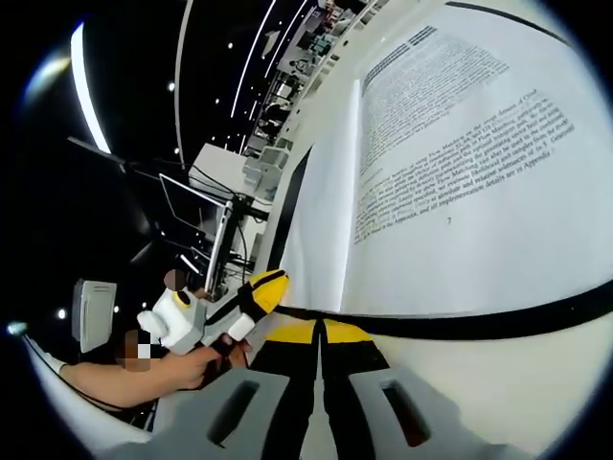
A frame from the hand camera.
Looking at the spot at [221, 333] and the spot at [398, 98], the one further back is the spot at [221, 333].
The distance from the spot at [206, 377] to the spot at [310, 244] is 24.4cm.
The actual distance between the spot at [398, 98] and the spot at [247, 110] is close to 595.2cm.
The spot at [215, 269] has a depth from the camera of 49.5cm.
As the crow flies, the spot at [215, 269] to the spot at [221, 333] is 33.6cm.
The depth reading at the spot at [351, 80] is 31.6cm.
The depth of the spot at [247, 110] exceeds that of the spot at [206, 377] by 444.7cm.
